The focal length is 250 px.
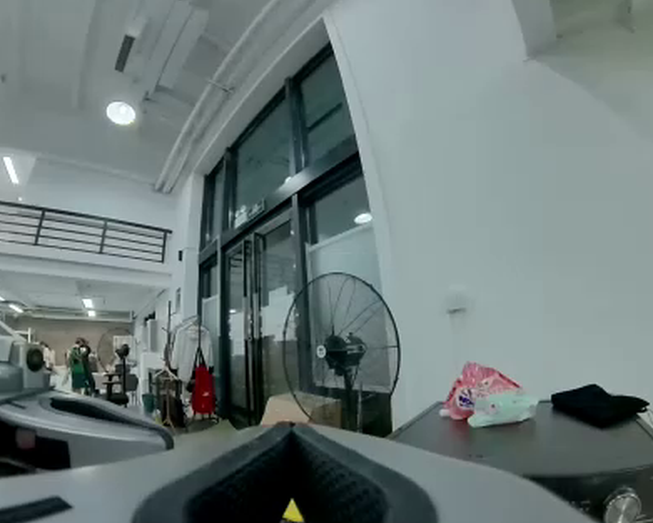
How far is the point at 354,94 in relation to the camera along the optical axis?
1.936m

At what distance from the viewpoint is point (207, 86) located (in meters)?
3.307

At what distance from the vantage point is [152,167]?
4.605 metres

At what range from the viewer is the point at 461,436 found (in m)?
0.486

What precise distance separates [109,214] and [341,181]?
15.070ft

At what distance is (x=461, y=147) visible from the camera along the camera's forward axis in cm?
129.0

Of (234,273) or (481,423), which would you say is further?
(234,273)

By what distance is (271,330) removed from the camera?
2642mm

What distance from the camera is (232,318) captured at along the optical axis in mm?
3154

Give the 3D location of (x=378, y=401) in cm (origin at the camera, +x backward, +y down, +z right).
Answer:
(-161.1, 97.7, 39.1)

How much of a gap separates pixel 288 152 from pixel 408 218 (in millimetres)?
2174

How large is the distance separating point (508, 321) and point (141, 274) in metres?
5.339

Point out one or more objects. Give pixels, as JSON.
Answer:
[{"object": "washer", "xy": [573, 458]}]

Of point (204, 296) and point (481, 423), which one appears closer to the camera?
point (481, 423)

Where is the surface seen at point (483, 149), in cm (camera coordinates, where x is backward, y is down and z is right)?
(-120.6, -59.5, 81.7)

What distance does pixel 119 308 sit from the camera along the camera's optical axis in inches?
175.70

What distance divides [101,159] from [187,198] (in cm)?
216.3

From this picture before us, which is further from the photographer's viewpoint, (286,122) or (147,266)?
(147,266)
